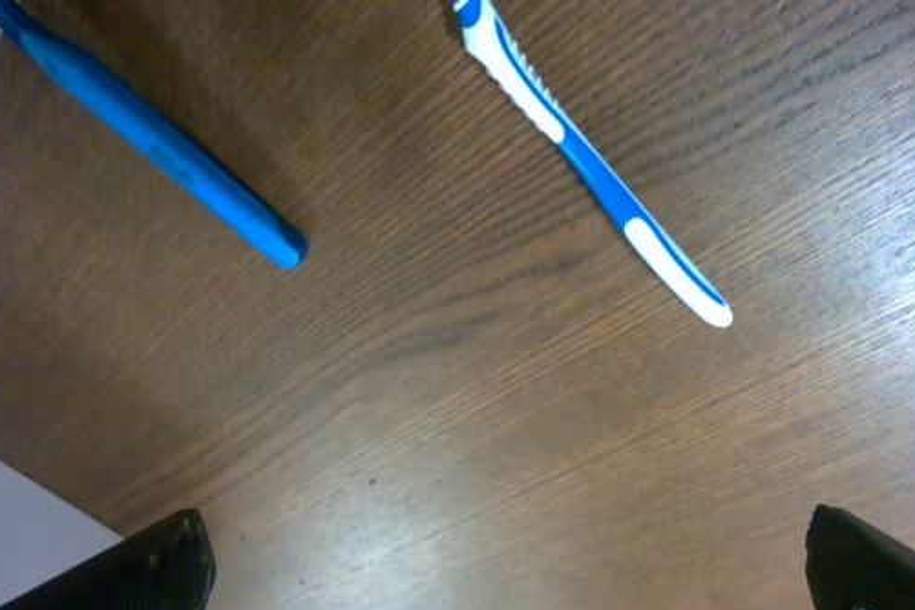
- To line up the gripper with the blue razor at x=75, y=70, which way, left or right, should the blue razor at x=75, y=70 be moved in the camera's view?
- right
- Pulling the blue razor at x=75, y=70 to centre it in the picture: is the trailing edge its right or left side?
- left
